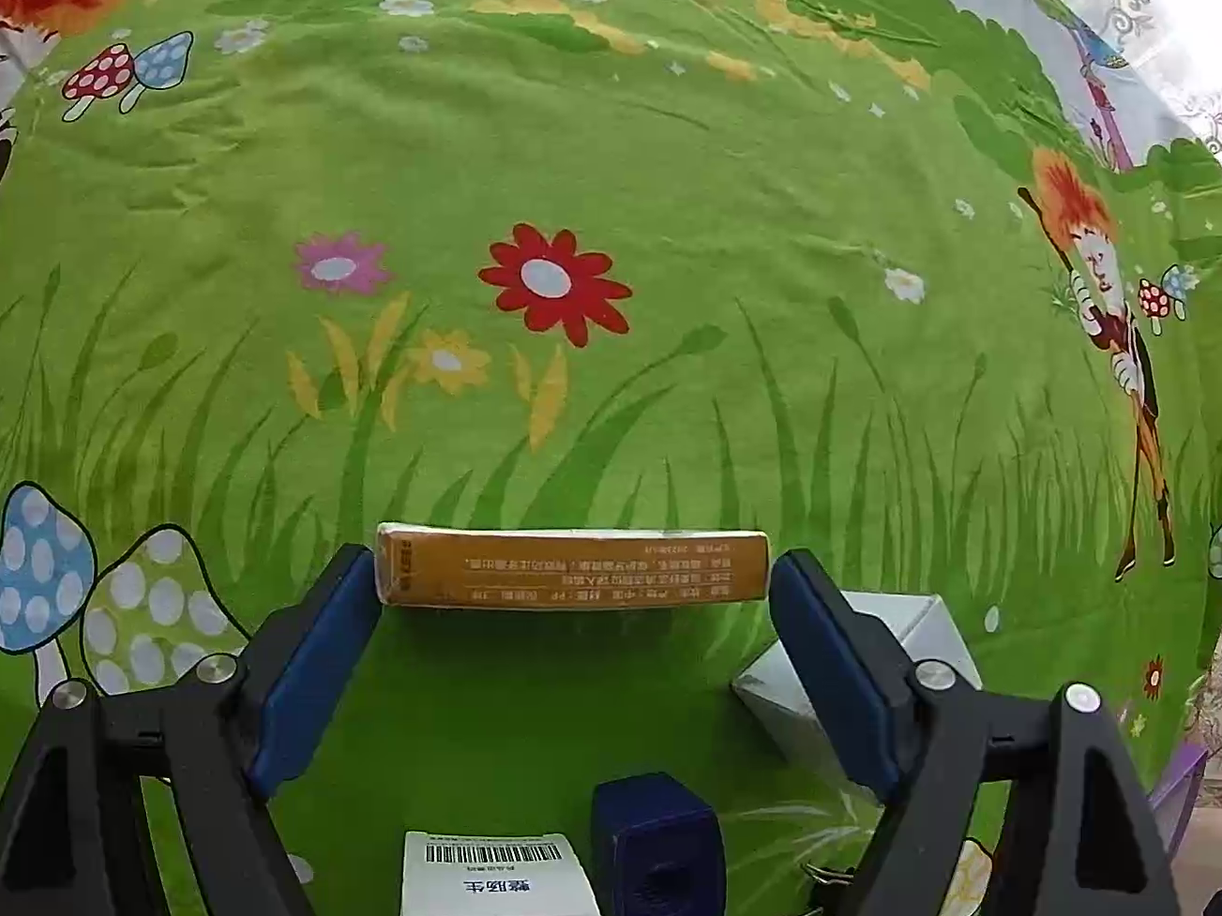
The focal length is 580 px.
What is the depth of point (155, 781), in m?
0.095
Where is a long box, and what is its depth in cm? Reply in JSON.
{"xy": [575, 570], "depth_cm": 10.5}
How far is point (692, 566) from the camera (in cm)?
11.0
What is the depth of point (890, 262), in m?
0.183
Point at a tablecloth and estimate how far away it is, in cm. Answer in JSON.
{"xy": [584, 142], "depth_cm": 16.9}
